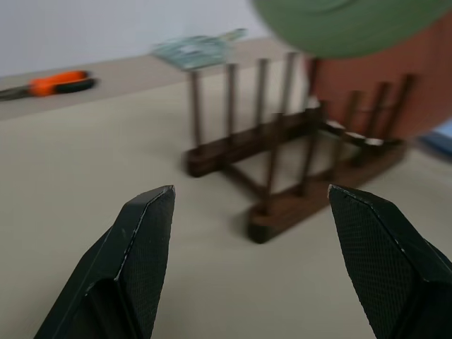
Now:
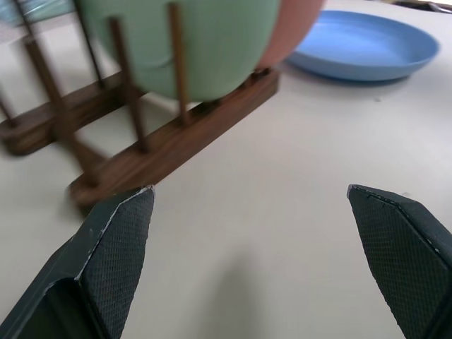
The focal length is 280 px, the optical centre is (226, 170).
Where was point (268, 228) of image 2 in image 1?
hidden
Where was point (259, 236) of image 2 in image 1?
hidden
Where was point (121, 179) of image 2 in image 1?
[284, 213]
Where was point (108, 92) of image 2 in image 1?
[263, 138]
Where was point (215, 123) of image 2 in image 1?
[357, 181]
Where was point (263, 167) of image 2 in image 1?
hidden
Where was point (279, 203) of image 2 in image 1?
hidden
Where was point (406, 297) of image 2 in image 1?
on the gripper
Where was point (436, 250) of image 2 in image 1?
on the gripper
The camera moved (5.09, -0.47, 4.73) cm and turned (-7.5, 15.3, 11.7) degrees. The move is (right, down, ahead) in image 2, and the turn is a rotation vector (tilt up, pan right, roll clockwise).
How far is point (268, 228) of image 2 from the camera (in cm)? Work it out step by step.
In image 1: hidden, so can't triangulate
Depth by eye ≈ 15.4 cm
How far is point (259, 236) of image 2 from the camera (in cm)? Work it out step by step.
In image 1: hidden, so can't triangulate
Depth by eye ≈ 15.0 cm
